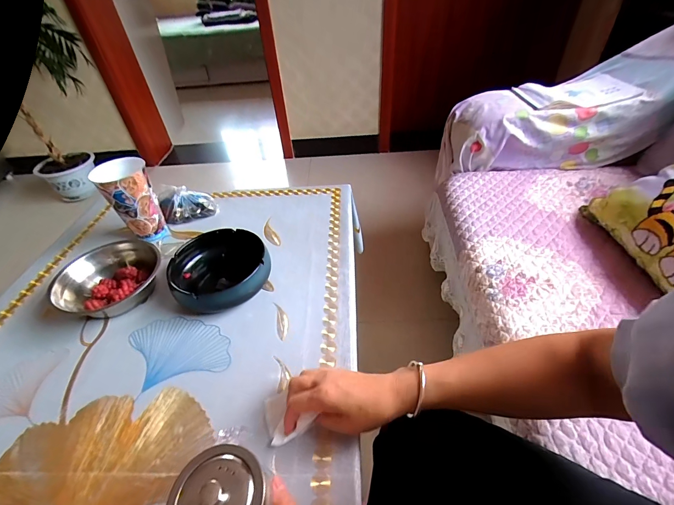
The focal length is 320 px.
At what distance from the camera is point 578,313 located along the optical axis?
1.904ft

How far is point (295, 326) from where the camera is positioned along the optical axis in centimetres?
49.8

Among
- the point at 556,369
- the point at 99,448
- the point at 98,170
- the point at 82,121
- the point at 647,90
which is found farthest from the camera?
the point at 82,121

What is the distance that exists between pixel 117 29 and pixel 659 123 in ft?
7.550

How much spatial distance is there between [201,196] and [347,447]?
0.580m

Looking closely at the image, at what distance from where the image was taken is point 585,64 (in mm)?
1821

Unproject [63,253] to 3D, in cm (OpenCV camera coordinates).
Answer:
(-55.6, 0.2, 65.9)

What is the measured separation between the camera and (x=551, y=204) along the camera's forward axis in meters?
0.803

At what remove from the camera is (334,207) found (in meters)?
0.722

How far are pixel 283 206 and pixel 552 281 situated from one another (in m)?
0.580

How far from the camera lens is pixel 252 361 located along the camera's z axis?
456 millimetres

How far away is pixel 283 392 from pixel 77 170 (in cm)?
182.0

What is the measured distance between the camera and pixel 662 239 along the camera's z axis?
59.0 cm

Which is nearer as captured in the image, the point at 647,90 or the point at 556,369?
the point at 556,369

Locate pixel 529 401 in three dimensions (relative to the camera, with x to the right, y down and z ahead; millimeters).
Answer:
(199, 155, 335)

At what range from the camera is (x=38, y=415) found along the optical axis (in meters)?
0.415

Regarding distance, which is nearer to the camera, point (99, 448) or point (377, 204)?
point (99, 448)

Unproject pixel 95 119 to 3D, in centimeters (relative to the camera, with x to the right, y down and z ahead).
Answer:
(-125.8, -69.3, 168.4)

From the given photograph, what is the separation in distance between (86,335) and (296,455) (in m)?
0.381

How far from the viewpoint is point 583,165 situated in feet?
2.986

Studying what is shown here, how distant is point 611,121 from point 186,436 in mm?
1127

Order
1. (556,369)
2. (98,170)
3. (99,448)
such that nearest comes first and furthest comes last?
(556,369) → (99,448) → (98,170)

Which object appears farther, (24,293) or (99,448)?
(24,293)
